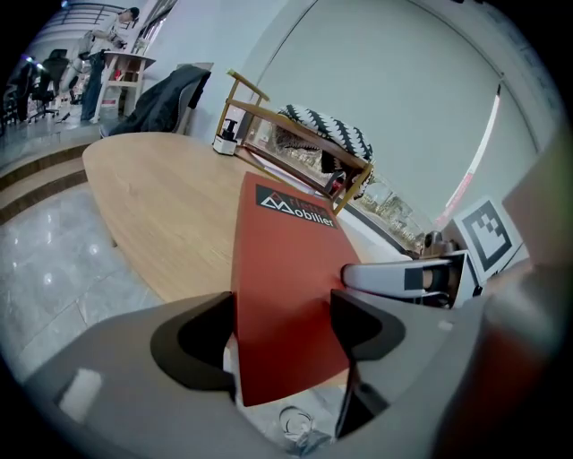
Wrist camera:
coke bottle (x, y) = not visible
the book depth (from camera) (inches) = 3.9
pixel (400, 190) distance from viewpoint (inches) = 30.0
